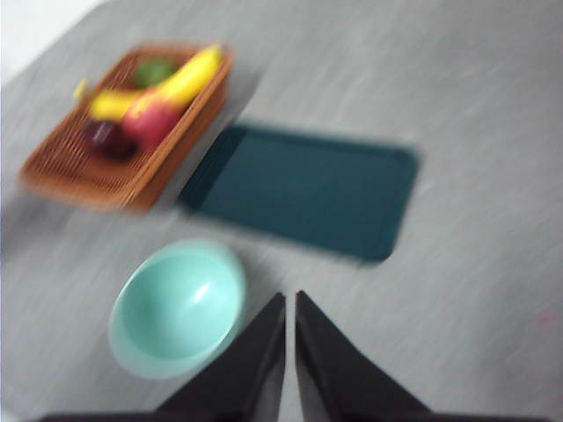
Suppose the image is cut down the middle and the two halves trade places. Would the teal bowl seen at x=177, y=314 then sit in the left-hand half?
no
To hold on to the teal bowl seen at x=177, y=314 for as long as possible while panning, which way should the camera go, left or right?
left
